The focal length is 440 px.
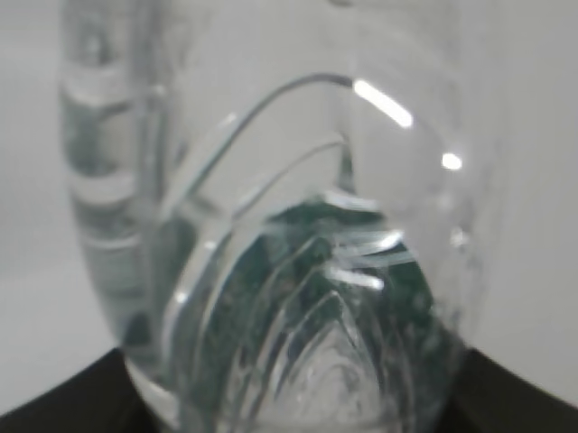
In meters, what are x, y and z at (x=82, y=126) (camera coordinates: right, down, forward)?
(-0.145, -0.052, 0.311)

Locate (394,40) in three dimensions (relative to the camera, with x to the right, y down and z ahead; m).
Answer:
(0.083, -0.130, 0.359)

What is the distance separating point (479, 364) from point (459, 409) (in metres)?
0.017

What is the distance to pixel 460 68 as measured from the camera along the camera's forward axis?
36.1 centimetres

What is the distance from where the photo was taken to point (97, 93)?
31.2cm

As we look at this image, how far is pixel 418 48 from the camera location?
36.0cm

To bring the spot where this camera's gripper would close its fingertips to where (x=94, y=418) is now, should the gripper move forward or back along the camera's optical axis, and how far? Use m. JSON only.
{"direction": "back", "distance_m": 0.060}

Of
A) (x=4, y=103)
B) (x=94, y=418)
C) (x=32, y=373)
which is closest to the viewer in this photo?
(x=94, y=418)

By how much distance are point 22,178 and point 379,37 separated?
11.02 inches

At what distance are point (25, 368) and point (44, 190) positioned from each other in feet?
0.431

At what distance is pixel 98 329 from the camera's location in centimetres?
38.2

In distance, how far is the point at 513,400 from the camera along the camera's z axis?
6.6 cm

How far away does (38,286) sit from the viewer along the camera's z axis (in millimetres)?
317

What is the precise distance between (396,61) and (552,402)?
32.8 cm

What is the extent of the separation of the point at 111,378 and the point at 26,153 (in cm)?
26.1

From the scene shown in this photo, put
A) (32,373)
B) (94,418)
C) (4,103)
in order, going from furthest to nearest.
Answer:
(32,373), (4,103), (94,418)

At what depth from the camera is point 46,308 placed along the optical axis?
328mm

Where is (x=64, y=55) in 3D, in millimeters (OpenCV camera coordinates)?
(-148, -95, 292)

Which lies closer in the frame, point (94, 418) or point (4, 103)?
point (94, 418)

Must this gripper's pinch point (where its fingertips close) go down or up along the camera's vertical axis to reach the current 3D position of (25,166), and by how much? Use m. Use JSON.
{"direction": "up", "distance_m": 0.048}

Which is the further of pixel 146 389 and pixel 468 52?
pixel 468 52

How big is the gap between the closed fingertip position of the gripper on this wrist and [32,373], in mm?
299

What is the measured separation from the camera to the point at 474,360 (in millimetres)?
81

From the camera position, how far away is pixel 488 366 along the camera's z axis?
0.248 ft

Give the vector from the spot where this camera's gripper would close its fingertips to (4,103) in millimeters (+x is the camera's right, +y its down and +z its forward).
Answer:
(-169, -84, 144)

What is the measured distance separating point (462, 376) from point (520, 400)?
10 millimetres
